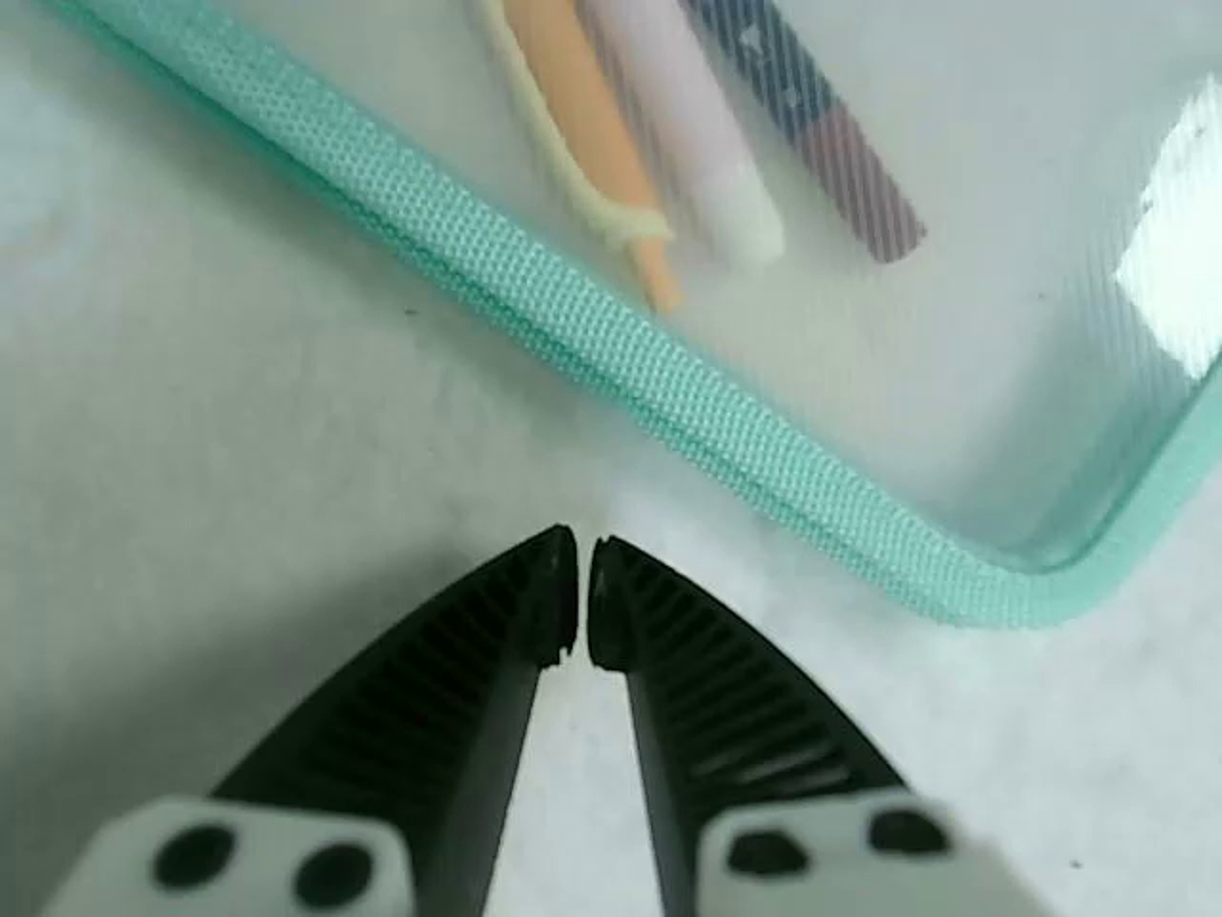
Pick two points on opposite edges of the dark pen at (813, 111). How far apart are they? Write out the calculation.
True span ≈ 1.3 cm
Edge pixels: (783, 135), (835, 95)
Span in pixels = √((835 − 783)² + (135 − 95)²) = 66 px
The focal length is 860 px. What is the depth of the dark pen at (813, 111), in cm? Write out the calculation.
Distance = focal length × true span / span in pixels = 860 × 1.3 / 66 = 16.9 cm
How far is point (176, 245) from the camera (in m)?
0.136
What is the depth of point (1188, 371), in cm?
16.4
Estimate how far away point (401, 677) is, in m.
0.099
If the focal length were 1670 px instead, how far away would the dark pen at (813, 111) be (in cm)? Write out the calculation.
Distance = focal length × true span / span in pixels = 1670 × 1.3 / 66 = 32.9 cm
